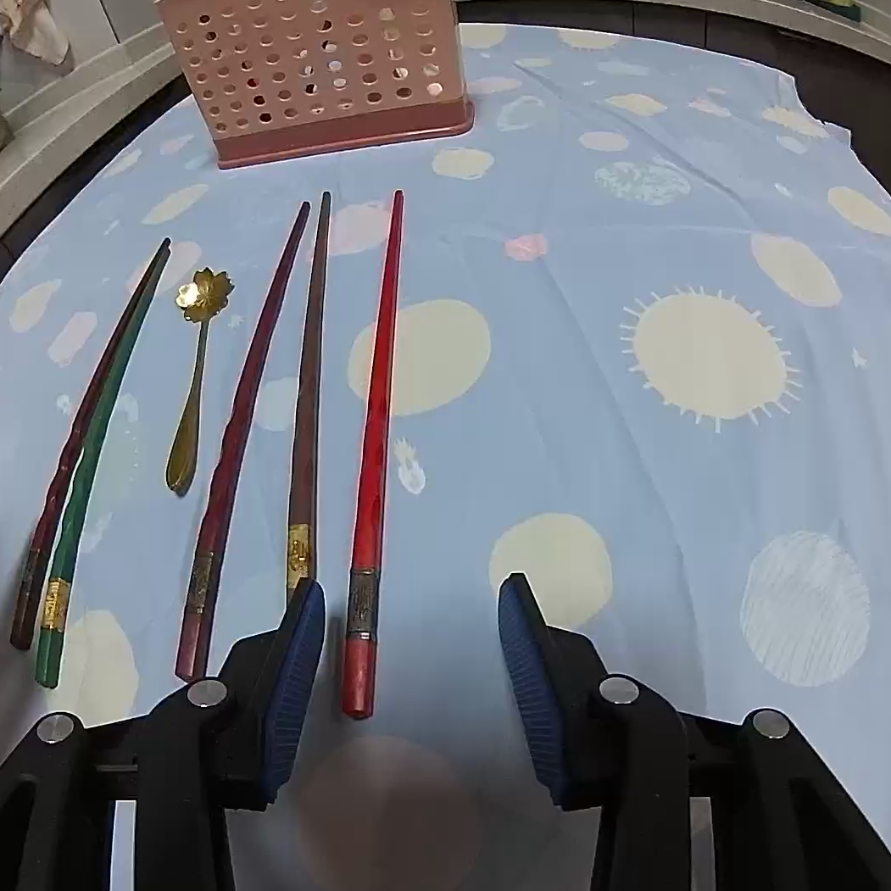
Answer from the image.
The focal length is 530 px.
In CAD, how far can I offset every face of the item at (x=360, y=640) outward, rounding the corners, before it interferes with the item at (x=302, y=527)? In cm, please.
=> About 1 centimeter
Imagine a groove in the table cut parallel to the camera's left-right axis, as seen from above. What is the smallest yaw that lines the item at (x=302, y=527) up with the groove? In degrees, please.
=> About 87 degrees
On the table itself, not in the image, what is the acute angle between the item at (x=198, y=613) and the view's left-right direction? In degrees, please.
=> About 83 degrees
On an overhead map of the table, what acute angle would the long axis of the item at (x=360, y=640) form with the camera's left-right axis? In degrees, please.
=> About 88 degrees
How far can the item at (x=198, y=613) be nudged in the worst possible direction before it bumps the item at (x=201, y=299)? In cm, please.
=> About 1 centimeter
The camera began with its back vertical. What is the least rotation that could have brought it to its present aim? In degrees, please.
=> About 56 degrees
